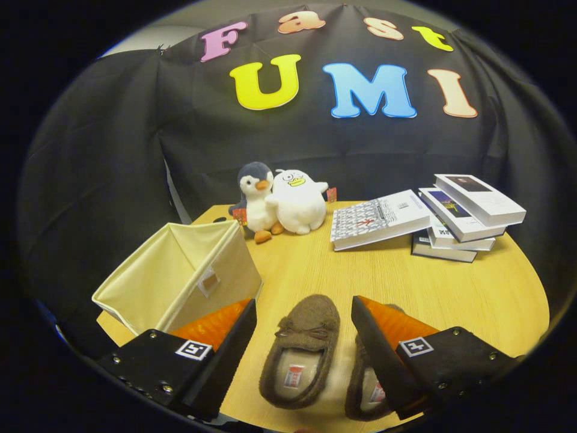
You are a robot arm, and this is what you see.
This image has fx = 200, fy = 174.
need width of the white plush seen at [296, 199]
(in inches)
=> 6.4 inches.
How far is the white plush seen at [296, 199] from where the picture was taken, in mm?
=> 510 millimeters.
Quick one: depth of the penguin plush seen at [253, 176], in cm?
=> 48.6 centimeters.
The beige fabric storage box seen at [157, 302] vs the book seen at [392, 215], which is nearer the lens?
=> The beige fabric storage box.
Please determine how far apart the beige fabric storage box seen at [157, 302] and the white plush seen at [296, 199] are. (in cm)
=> 43.7 centimeters.
